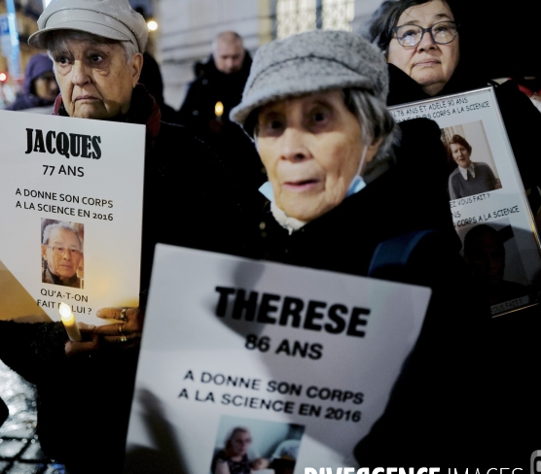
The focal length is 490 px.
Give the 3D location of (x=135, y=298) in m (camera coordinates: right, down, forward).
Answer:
(-0.44, 0.20, 1.59)

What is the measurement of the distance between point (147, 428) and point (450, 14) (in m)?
2.00

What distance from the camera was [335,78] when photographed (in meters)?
1.18

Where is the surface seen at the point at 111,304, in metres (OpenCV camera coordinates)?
(-0.52, 0.22, 1.60)

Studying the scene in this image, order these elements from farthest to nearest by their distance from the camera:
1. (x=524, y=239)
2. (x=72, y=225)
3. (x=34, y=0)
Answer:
1. (x=34, y=0)
2. (x=524, y=239)
3. (x=72, y=225)

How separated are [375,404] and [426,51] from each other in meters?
1.58

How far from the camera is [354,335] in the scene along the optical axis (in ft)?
3.70

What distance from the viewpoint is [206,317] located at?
44.4 inches

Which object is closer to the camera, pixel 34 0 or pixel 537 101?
pixel 537 101

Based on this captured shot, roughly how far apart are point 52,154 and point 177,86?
11613mm

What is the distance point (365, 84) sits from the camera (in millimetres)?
1225

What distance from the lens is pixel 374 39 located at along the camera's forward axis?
7.65ft

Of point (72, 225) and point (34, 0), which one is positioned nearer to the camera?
point (72, 225)

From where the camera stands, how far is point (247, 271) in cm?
109

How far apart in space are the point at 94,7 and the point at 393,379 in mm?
1535

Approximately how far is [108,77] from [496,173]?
4.99 feet

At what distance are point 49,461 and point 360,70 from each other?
270 centimetres

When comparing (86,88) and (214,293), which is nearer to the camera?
(214,293)

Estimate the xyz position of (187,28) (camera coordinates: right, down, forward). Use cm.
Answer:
(-205, -513, 1213)

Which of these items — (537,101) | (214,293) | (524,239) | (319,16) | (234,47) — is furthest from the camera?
(319,16)

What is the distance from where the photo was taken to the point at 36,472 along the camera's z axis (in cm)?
266

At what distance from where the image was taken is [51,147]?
1.55 metres

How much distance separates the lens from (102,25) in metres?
1.71
